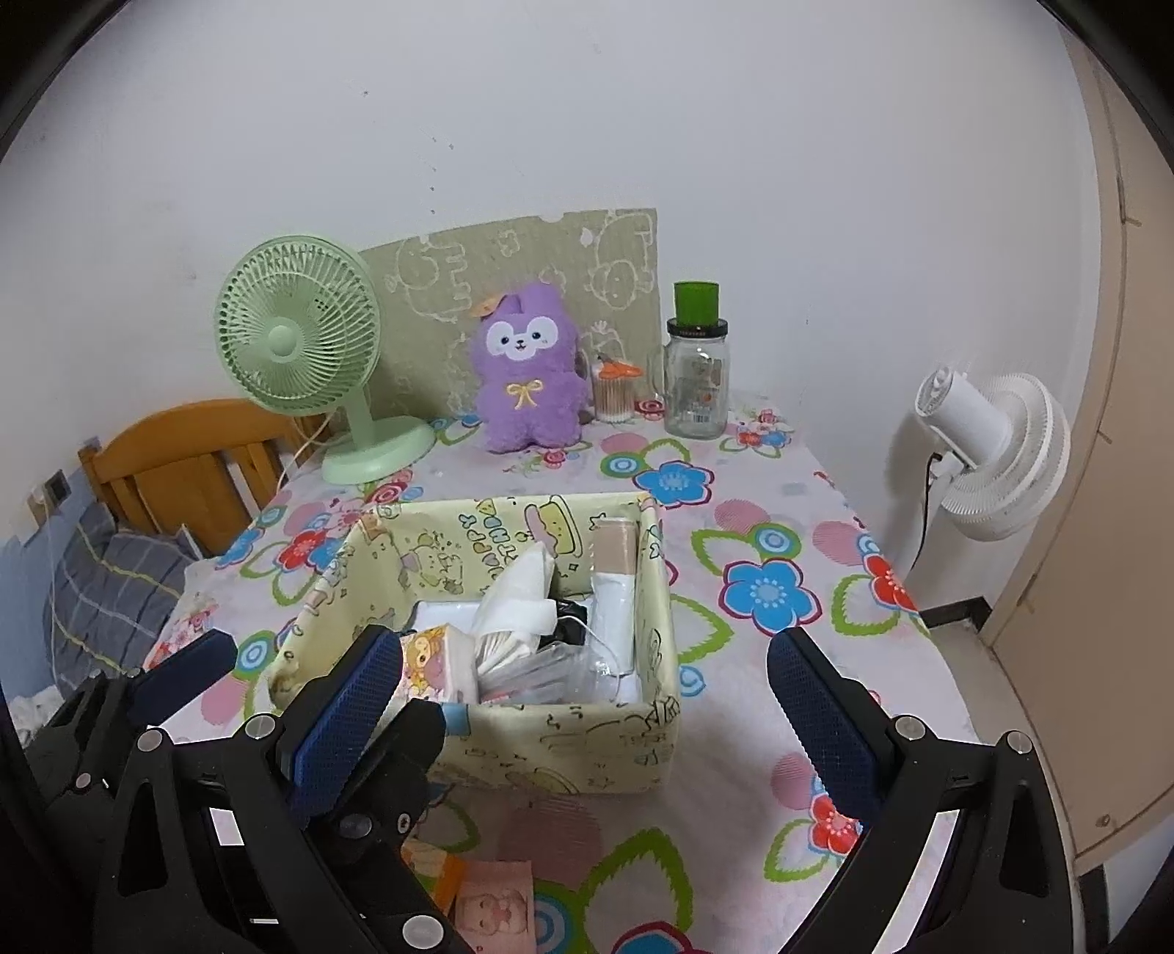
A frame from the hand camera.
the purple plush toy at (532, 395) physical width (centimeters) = 12.1
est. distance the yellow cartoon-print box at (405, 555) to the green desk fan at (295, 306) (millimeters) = 298
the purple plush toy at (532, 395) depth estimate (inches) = 20.3
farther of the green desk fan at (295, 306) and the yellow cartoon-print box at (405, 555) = green desk fan
